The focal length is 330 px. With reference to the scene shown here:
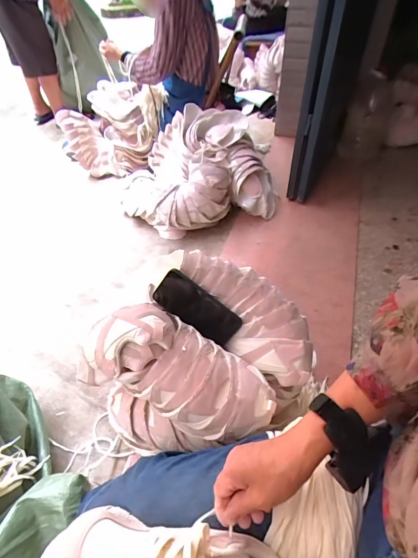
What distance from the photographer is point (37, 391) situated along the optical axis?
1005 millimetres

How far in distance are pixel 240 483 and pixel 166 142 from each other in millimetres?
1391

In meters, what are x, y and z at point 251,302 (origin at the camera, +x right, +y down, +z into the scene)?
(0.081, 0.044, 0.639)

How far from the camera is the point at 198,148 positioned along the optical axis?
140.1cm

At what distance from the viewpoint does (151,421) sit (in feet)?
2.154

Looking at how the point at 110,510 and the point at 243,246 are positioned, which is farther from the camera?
the point at 243,246

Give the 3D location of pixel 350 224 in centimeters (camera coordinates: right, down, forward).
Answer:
(63.5, -24.3, 149.7)

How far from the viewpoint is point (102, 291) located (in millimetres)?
1290

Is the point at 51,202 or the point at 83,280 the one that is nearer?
the point at 83,280

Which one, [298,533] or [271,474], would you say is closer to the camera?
[271,474]

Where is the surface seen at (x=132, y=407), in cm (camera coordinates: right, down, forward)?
(-15.1, 25.3, 65.8)

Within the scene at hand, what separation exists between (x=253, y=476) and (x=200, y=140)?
1.341 m

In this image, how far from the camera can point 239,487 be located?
0.336 metres

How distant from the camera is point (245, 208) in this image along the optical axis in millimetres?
1476

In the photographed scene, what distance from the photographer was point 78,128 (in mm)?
1743

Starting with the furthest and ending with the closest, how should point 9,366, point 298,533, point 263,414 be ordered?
point 9,366
point 263,414
point 298,533

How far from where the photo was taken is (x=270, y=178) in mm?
1561

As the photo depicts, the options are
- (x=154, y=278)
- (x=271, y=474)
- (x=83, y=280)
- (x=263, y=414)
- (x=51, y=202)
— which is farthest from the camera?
(x=51, y=202)

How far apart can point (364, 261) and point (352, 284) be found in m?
0.138

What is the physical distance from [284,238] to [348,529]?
1172 millimetres

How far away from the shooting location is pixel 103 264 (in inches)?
56.46

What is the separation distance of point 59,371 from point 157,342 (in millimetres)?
660

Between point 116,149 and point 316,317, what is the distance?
1.257 meters
